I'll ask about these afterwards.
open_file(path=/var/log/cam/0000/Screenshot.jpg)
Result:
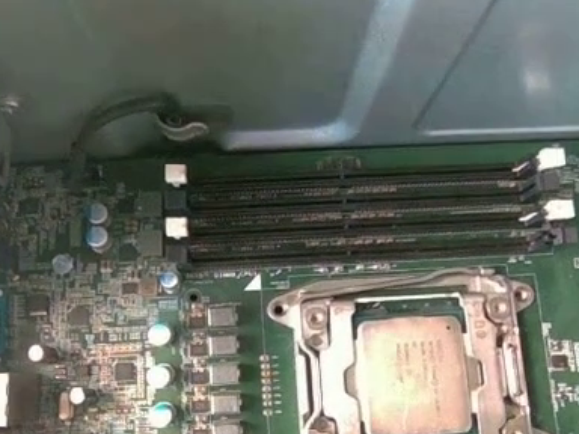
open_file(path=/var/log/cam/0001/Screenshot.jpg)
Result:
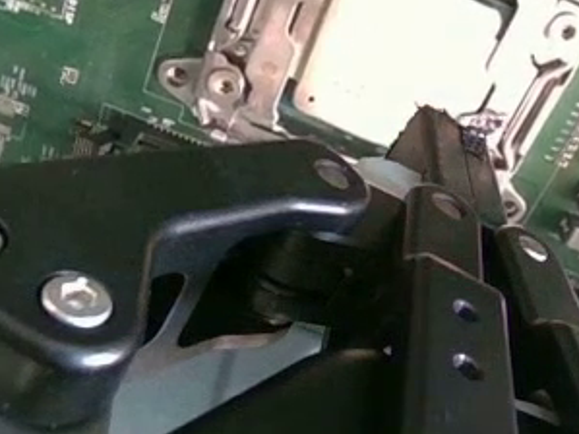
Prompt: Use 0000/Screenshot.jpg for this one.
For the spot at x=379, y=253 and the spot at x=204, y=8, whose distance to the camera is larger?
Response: the spot at x=379, y=253

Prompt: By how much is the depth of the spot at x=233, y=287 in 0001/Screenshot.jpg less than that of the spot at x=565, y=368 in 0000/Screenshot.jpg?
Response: 11.6 centimeters

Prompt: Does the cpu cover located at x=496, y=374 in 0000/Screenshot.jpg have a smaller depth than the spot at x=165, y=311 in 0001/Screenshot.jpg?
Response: no

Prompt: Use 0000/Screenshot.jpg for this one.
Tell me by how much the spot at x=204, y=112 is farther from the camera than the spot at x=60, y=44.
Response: about 5.2 centimeters

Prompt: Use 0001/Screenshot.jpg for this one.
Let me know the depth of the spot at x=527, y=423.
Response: about 8.7 centimeters

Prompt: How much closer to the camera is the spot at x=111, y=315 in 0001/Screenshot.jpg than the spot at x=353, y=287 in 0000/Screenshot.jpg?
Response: 14.9 centimeters

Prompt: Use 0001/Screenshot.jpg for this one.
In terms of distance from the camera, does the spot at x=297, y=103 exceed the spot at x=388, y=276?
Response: yes

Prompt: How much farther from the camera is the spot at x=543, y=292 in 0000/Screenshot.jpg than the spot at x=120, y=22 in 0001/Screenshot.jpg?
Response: 4.0 centimeters

